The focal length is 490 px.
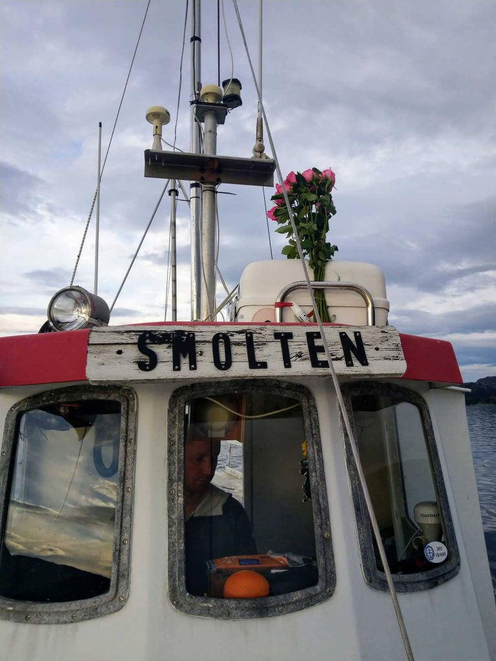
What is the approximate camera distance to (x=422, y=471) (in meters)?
2.95

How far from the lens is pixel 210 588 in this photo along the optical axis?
2373 mm

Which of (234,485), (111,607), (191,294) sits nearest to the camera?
(111,607)

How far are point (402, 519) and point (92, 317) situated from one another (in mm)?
2129

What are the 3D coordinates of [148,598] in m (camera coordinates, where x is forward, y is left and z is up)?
(2.29, 0.47, -1.25)

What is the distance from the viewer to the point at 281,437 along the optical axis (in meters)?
2.71

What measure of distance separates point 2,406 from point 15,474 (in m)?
0.37

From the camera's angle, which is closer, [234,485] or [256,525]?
[256,525]

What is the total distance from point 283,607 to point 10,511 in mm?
1470

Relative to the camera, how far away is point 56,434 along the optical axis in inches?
103

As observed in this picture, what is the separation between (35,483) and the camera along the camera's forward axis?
2.57 m

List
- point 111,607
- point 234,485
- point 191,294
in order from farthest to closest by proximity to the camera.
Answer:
point 191,294 > point 234,485 > point 111,607

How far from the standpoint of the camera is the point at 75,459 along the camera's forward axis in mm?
2576

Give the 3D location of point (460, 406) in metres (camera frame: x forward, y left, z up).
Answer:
(3.34, -1.45, -0.52)

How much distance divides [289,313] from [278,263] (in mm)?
439

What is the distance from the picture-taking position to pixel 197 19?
645 centimetres

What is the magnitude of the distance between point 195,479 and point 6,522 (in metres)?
0.99

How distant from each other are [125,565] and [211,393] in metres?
0.92

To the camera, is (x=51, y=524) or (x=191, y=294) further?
(x=191, y=294)

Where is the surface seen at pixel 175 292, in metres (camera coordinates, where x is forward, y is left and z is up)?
(7.38, 1.08, 0.58)

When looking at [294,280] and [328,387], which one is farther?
[294,280]

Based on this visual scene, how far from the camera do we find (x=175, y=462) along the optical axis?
98.5 inches

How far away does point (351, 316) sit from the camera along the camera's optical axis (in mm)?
3297
